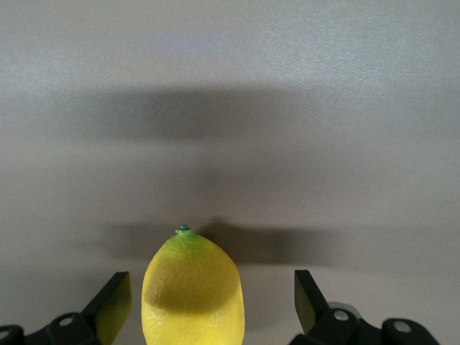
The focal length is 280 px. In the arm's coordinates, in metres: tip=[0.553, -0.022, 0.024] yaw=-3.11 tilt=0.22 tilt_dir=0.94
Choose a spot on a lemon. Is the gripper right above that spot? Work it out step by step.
Lemon: at (192, 286)
Going straight down, the gripper lands at: (213, 274)
Error right in the picture: about -0.009 m
Error up in the picture: about -0.001 m
Picture right, in the arm's axes = (cos(yaw), sin(yaw)) = (cos(-3.11), sin(-3.11)) = (-1.000, -0.032)
Picture up, in the arm's axes = (-sin(yaw), cos(yaw)) = (0.032, -1.000)
Move = error right * picture right + error up * picture up = -0.009 * (-1.000, -0.032) + (-0.001) * (0.032, -1.000) = (0.009, 0.001) m
Target = tip + move = (0.553, -0.022) + (0.009, 0.001) = (0.562, -0.021) m
Distance to move = sqrt(0.009^2 + 0.001^2) = 0.009 m
Lined up (within 0.02 m)? 0.009 < 0.02, so yes
